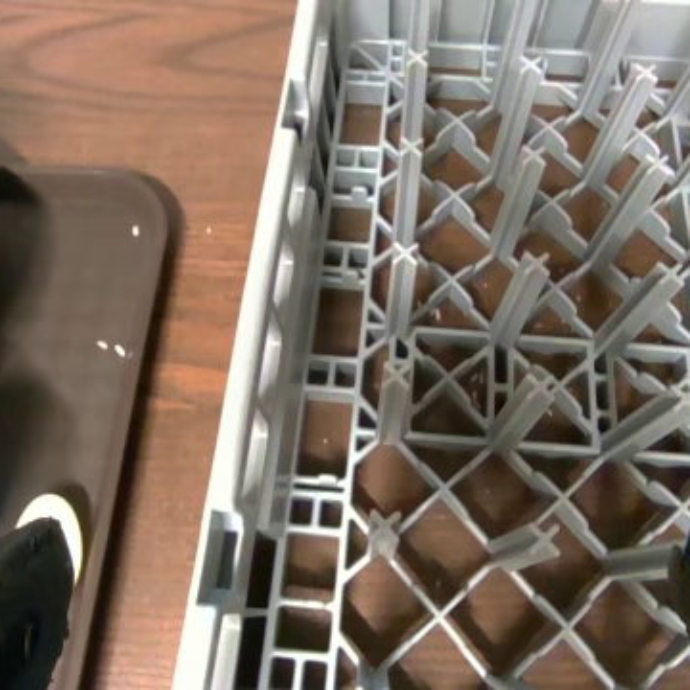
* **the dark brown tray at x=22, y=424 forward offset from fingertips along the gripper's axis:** 19.6 cm
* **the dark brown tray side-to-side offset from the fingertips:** 17.5 cm to the left
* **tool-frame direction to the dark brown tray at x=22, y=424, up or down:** down
